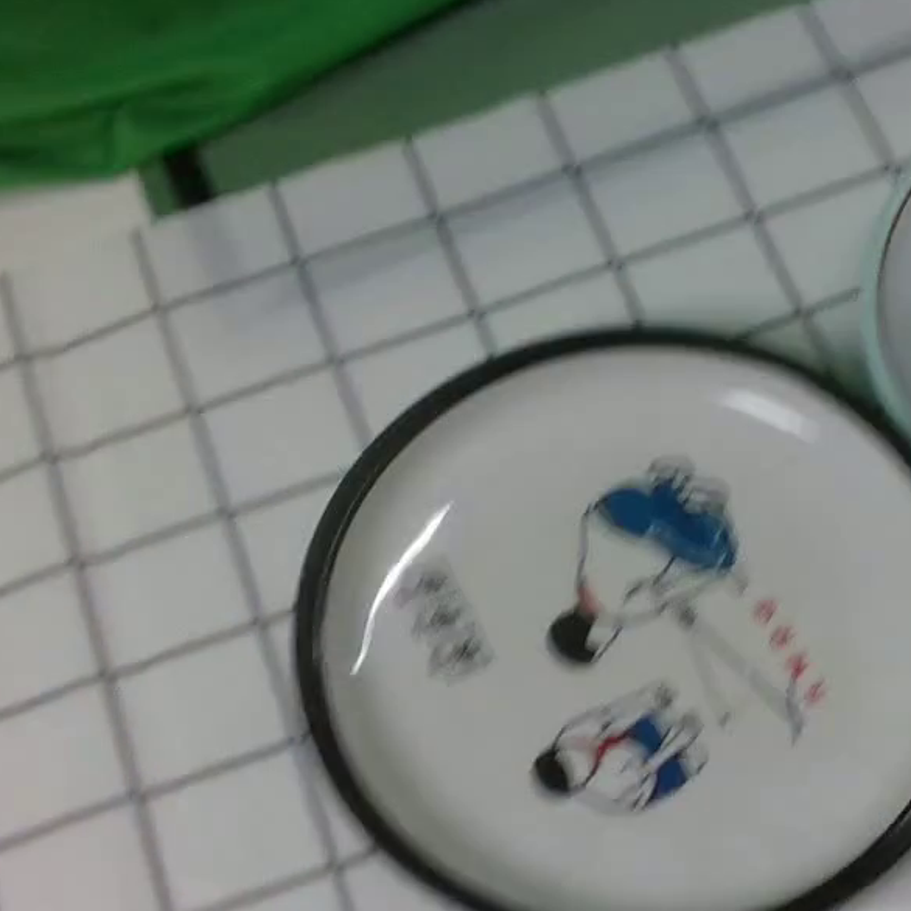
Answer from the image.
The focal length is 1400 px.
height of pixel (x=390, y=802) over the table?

17mm

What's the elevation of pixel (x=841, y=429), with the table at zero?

17mm

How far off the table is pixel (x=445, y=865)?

18mm

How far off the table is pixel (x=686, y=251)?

0mm

